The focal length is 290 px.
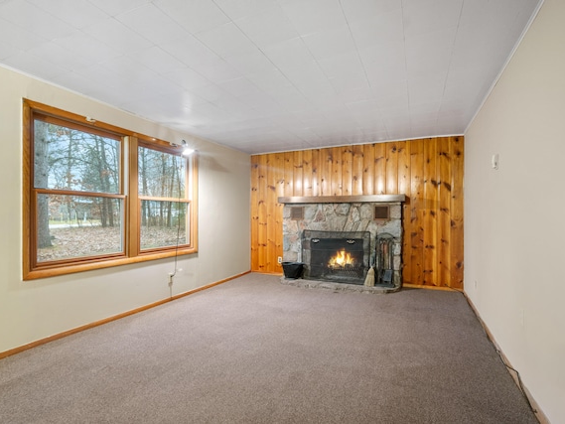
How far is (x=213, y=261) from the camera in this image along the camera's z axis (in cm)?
465

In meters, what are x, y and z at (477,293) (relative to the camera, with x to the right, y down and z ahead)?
(2.21, 0.92, 3.26)

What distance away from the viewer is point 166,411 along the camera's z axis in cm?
172

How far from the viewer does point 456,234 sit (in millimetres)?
4173

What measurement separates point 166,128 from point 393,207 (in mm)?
3422

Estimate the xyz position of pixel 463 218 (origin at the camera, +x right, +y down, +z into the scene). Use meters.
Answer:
(2.59, 0.10, 4.11)

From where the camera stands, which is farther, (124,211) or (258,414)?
(124,211)

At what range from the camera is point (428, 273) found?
4341mm

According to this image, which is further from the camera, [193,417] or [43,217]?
[43,217]

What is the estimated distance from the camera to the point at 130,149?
11.2 feet

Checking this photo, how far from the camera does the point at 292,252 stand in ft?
16.6

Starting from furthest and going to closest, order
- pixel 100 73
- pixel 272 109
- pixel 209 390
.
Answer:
1. pixel 272 109
2. pixel 100 73
3. pixel 209 390

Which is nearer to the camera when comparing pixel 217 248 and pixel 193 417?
pixel 193 417

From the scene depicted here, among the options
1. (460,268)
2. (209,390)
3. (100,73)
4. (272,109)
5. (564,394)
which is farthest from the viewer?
(460,268)

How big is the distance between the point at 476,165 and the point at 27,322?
15.4 feet

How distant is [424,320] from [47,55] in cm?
407

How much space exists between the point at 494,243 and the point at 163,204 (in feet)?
12.3

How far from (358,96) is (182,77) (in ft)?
5.45

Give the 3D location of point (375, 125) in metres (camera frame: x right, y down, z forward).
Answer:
(1.23, -1.13, 3.79)

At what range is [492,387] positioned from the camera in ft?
6.15

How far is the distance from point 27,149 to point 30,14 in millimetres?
1207

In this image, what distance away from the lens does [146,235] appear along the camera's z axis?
3.70 metres

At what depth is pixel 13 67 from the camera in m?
2.39
